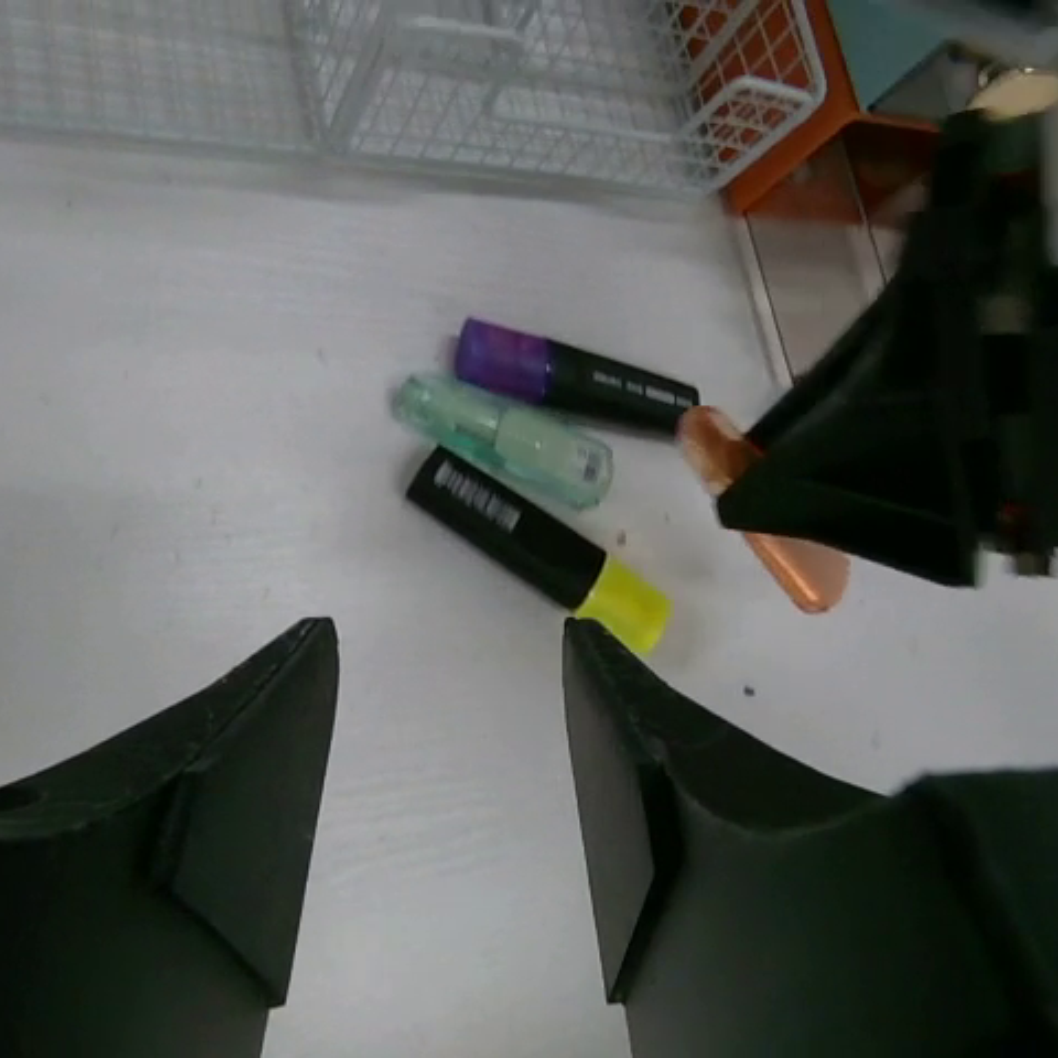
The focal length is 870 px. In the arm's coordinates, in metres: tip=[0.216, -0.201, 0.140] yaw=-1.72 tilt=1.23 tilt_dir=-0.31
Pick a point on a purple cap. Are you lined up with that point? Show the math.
Purple cap: pixel (503, 362)
Spot straight below the gripper: (284, 717)
Error right in the image ≈ 0.068 m
Error up in the image ≈ 0.127 m
Image right, in the arm's axes = (cos(yaw), sin(yaw)) = (cos(-1.72), sin(-1.72)) = (-0.149, -0.989)
Image up, in the arm's axes = (-sin(yaw), cos(yaw)) = (0.989, -0.149)
Move = error right × image right + error up × image up = 0.068 × (-0.149, -0.989) + 0.127 × (0.989, -0.149) = (0.115, -0.086) m
New position = tip + move = (0.216, -0.201) + (0.115, -0.086) = (0.331, -0.287) m
Distance to move = √(0.115² + (-0.086)²) = 0.144 m
Lined up (within 0.02 m)? 0.144 ≥ 0.02, so no
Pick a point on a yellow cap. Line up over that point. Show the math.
Yellow cap: pixel (627, 605)
Spot straight below the gripper: (284, 717)
Error right in the image ≈ 0.117 m
Error up in the image ≈ 0.043 m
Image right, in the arm's axes = (cos(yaw), sin(yaw)) = (cos(-1.72), sin(-1.72)) = (-0.149, -0.989)
Image up, in the arm's axes = (-sin(yaw), cos(yaw)) = (0.989, -0.149)
Move = error right × image right + error up × image up = 0.117 × (-0.149, -0.989) + 0.043 × (0.989, -0.149) = (0.025, -0.122) m
New position = tip + move = (0.216, -0.201) + (0.025, -0.122) = (0.241, -0.323) m
Distance to move = √(0.025² + (-0.122)²) = 0.125 m
Already lined up (within 0.02 m)? 0.125 ≥ 0.02, so no
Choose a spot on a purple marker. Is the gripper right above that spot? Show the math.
Purple marker: pixel (547, 373)
Spot straight below the gripper: (284, 717)
Error right in the image ≈ 0.085 m
Error up in the image ≈ 0.127 m
Image right, in the arm's axes = (cos(yaw), sin(yaw)) = (cos(-1.72), sin(-1.72)) = (-0.149, -0.989)
Image up, in the arm's axes = (-sin(yaw), cos(yaw)) = (0.989, -0.149)
Move = error right × image right + error up × image up = 0.085 × (-0.149, -0.989) + 0.127 × (0.989, -0.149) = (0.113, -0.103) m
New position = tip + move = (0.216, -0.201) + (0.113, -0.103) = (0.329, -0.304) m
Distance to move = √(0.113² + (-0.103)²) = 0.153 m
Lined up (within 0.02 m)? 0.153 ≥ 0.02, so no
